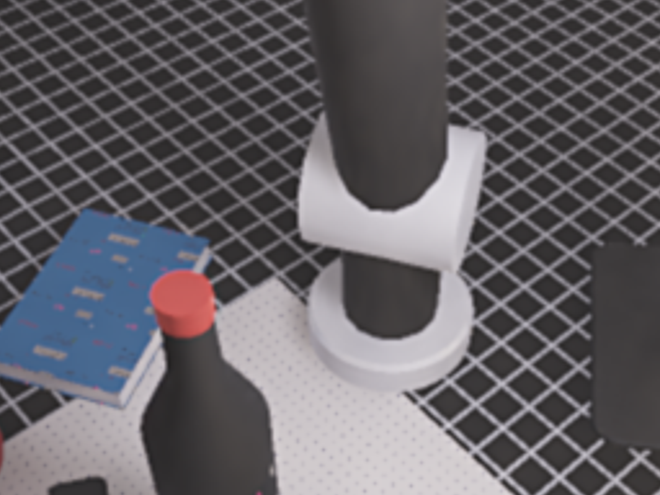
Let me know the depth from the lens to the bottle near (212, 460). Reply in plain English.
The bottle near (212, 460) sits about 61.3 centimetres away.
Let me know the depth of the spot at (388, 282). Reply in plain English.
The spot at (388, 282) sits about 82.3 centimetres away.
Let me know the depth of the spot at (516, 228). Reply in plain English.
The spot at (516, 228) sits about 100.7 centimetres away.
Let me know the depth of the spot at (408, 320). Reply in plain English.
The spot at (408, 320) sits about 85.9 centimetres away.
